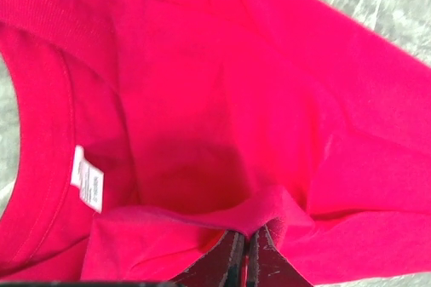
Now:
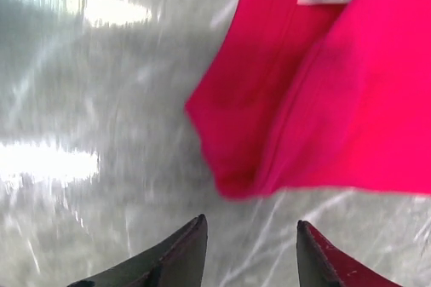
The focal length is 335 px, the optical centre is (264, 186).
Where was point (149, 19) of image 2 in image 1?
out of view
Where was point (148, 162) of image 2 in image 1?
out of view
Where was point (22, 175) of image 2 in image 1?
out of view
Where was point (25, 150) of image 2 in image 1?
out of view
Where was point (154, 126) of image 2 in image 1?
out of view
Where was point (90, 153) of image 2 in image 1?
out of view
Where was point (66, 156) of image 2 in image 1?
out of view
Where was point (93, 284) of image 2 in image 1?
on the gripper
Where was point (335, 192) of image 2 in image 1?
out of view
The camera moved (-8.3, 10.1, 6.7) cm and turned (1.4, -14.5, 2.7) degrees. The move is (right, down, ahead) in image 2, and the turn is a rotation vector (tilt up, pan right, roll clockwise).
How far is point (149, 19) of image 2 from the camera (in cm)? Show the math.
In image 1: out of view, so can't triangulate
Depth ≈ 15.2 cm
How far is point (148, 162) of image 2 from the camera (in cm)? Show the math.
In image 1: out of view, so can't triangulate
Depth ≈ 17.5 cm
